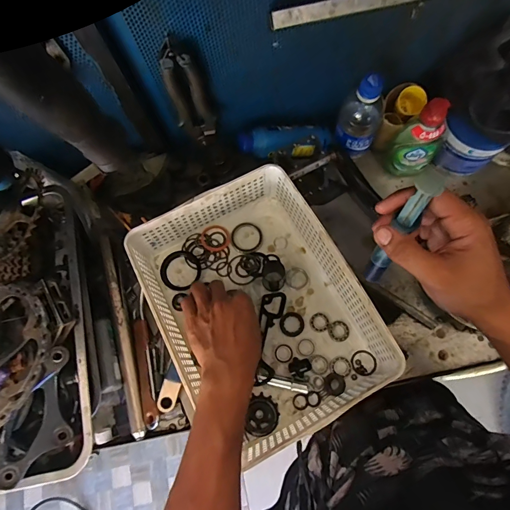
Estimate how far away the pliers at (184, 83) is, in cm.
47.5
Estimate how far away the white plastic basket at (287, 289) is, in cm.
49.1
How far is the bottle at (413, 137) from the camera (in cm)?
53.4
